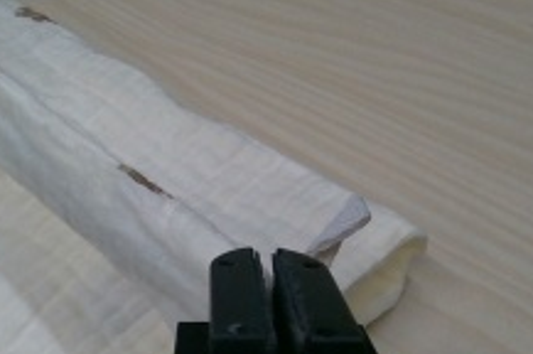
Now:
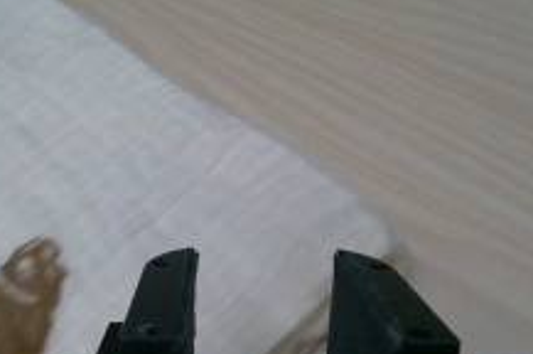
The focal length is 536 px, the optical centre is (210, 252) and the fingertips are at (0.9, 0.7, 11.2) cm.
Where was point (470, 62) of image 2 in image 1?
[451, 113]
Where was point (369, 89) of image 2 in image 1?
[364, 135]
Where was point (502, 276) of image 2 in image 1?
[482, 305]
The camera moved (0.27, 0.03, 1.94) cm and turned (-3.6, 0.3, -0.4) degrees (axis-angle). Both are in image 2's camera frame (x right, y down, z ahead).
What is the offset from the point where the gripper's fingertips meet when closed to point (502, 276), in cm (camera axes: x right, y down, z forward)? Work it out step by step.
Same point in image 1: (482, 305)
Lens distortion: small
Corrected for the turn = (482, 305) rotated by (3.6, -0.3, 0.4) degrees = (477, 273)
Parallax in x = 477 - 502 = -25 px
Pixels from centre = 477 - 210 = 267 px
Depth = (focal length * move right - pixels from centre * move ahead) / parallax = (536 * 0.27 - 267 * 1.94) / (-25) = (144.72 - 517.98) / (-25) = -373.26 / (-25) = 14.9 cm
Right of the camera = (x - centre x) * depth / focal length = (502 - 210) * 14.9 / 536 = 8.1 cm
Down from the camera = (y - centre y) * depth / focal length = (276 - 252) * 14.9 / 536 = 0.7 cm
From the fingertips = (right, down, depth) - fingertips = (8.1, 0.7, 14.9) - (0.9, 0.7, 11.2) = (7.2, 0.0, 3.7) cm
Between the fingers? no
